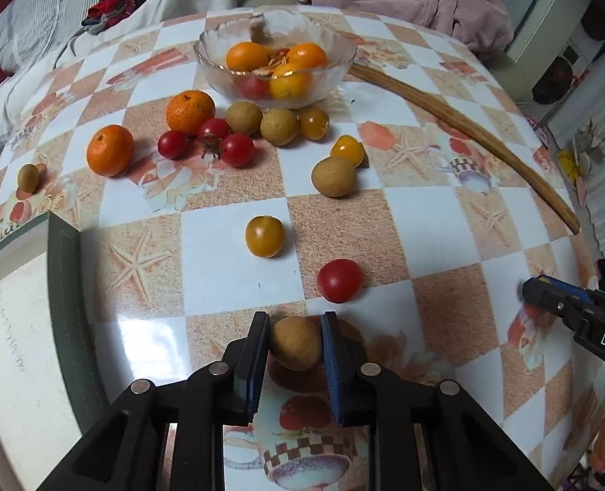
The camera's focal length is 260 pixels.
Give me the range from the camera to the spot at (352,362). Roughly is fine.
Answer: about 8 cm
Say which is more distant from the camera: the spot at (141,386) or the spot at (99,401).
Answer: the spot at (99,401)
How far is the spot at (141,386) away from the spot at (352,362)? Roughly is fine.
Answer: about 7 cm
